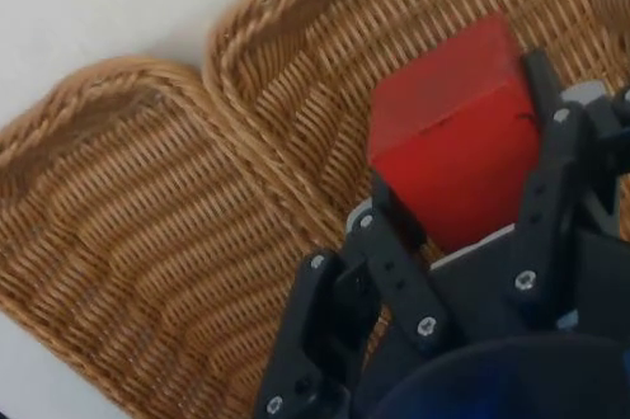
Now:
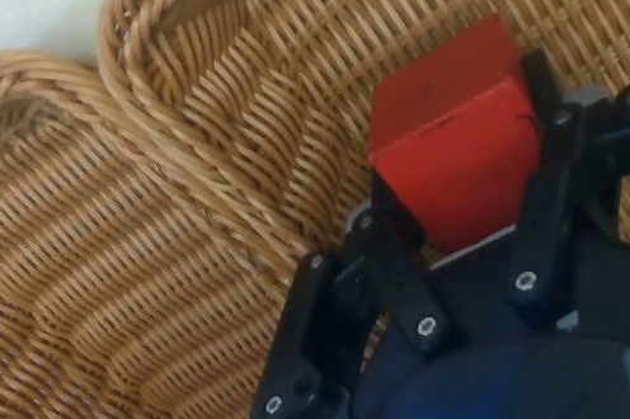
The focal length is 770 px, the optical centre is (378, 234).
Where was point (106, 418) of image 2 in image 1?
[157, 353]
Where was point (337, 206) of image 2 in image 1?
[359, 187]
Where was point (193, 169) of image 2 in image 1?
[258, 149]
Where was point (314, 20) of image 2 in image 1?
[353, 48]
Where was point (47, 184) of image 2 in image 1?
[137, 158]
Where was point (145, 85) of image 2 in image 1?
[232, 87]
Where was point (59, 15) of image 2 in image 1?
[164, 31]
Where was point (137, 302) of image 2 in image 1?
[194, 258]
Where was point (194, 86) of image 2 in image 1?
[264, 90]
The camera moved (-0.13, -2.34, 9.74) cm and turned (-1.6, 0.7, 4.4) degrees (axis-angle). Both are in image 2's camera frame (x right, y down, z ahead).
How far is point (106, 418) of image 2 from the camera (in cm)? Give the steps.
In image 1: (157, 353)
Lens distortion: small
Without the rotation = (157, 353) rotated by (1.6, -0.7, -4.4) degrees = (157, 348)
Parallax in y = 348 - 418 = -70 px
Pixels from centre = 348 - 234 = 114 px
Depth = (focal length · move down - pixels from centre · move ahead) / parallax = (770 · (-2.34) - 114 · 9.74) / (-70) = (-1801.8 - 1110.36) / (-70) = -2912.16 / (-70) = 41.6 cm
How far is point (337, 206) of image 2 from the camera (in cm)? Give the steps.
In image 1: (359, 187)
Lens distortion: small
Without the rotation = (359, 187) rotated by (1.6, -0.7, -4.4) degrees = (345, 167)
Parallax in y = 167 - 206 = -39 px
Pixels from centre = 167 - 234 = -67 px
Depth = (focal length · move down - pixels from centre · move ahead) / parallax = (770 · (-2.34) - (-67) · 9.74) / (-39) = (-1801.8 - (-652.58)) / (-39) = -1149.22 / (-39) = 29.5 cm
